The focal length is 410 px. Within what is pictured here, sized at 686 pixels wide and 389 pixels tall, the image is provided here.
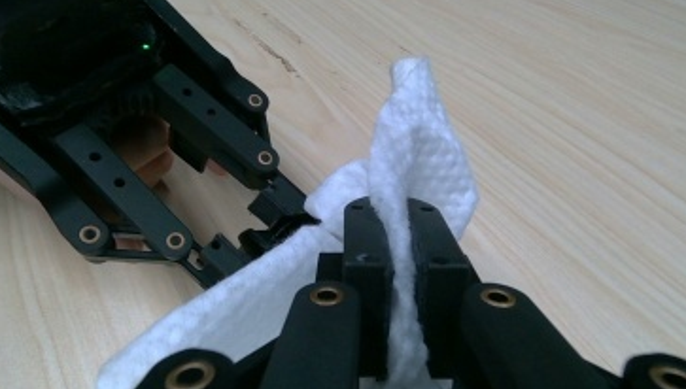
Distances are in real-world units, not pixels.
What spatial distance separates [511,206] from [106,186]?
0.588ft

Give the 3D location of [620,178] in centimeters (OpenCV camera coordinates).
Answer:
(15.2, -0.9, 22.1)

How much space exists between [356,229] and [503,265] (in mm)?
127

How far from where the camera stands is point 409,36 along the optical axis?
31.6 cm

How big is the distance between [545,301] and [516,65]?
0.184 metres

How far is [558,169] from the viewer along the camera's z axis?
8.89 inches

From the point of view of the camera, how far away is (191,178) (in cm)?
22.3

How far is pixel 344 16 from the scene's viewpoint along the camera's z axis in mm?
338

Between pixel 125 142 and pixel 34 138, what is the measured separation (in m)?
0.043

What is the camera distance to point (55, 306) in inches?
6.92

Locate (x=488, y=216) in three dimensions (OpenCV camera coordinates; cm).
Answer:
(7.3, 1.1, 20.5)

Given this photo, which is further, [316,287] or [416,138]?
[416,138]

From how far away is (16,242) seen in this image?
0.647ft

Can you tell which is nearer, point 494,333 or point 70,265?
point 494,333

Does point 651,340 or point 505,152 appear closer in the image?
point 651,340

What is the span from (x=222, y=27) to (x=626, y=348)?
1.085 feet

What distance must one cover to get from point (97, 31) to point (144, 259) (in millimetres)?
72

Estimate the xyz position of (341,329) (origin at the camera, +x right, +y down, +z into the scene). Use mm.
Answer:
(0, 20, 61)

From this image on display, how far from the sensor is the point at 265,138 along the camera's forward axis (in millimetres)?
155

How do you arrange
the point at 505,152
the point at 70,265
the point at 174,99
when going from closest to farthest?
the point at 174,99 → the point at 70,265 → the point at 505,152

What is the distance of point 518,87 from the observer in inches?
10.79

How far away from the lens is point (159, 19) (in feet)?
0.459

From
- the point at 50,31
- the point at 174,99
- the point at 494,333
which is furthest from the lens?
the point at 174,99
